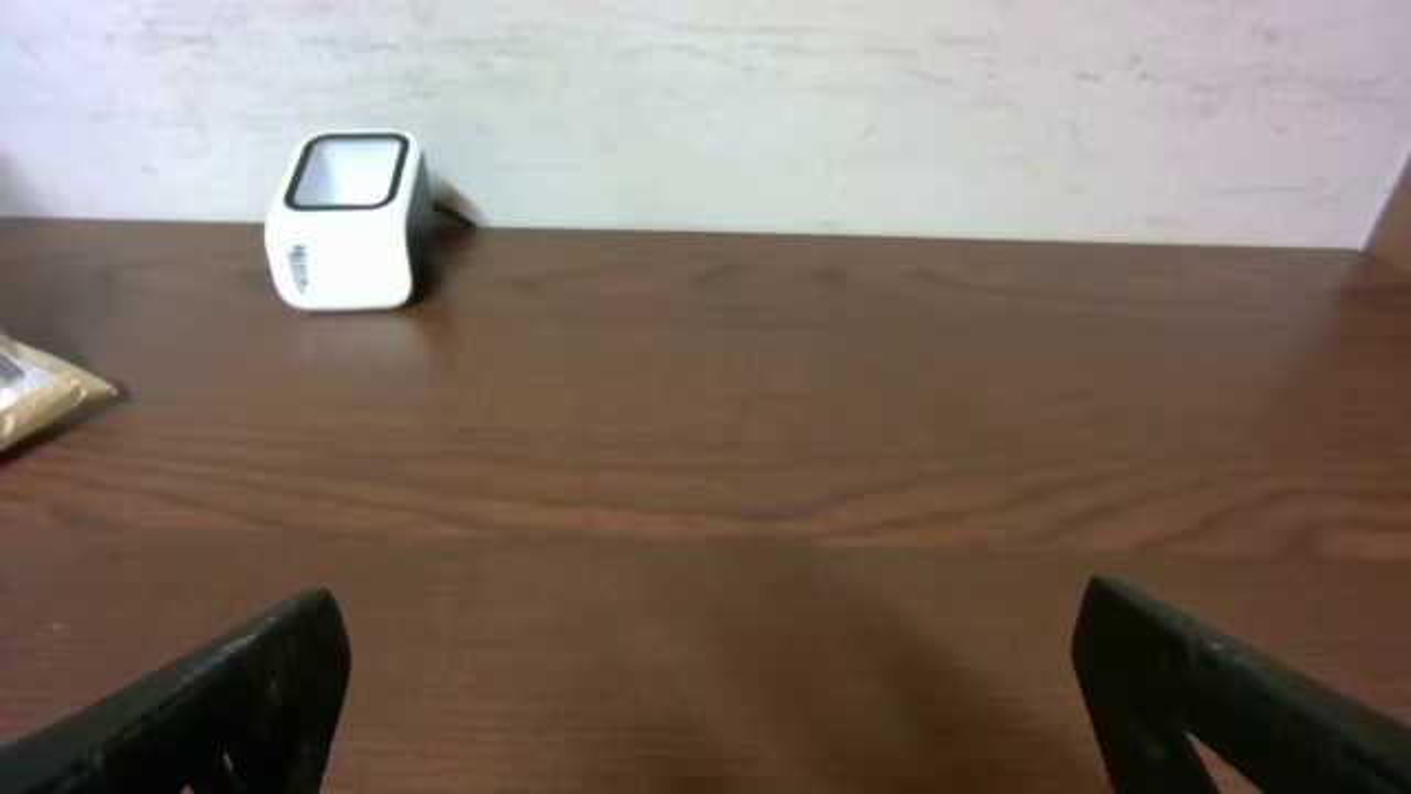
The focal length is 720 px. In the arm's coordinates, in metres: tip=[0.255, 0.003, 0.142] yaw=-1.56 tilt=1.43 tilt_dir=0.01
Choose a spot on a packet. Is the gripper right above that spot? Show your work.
Packet: pixel (51, 389)
Going straight down, the gripper lands: below the picture
Offset right in the picture ≈ -0.331 m
Offset up in the picture ≈ 0.242 m
Picture right, in the arm's axes = (cos(yaw), sin(yaw)) = (cos(-1.56), sin(-1.56)) = (0.011, -1.000)
Picture up, in the arm's axes = (-sin(yaw), cos(yaw)) = (1.000, 0.011)
Move = offset right * picture right + offset up * picture up = -0.331 * (0.011, -1.000) + 0.242 * (1.000, 0.011) = (0.238, 0.334) m
Goal = tip + move = (0.255, 0.003) + (0.238, 0.334) = (0.493, 0.337) m
Length of the move = sqrt(0.238^2 + 0.334^2) = 0.410 m
Lined up (within 0.02 m)? 0.410 >= 0.02, so no
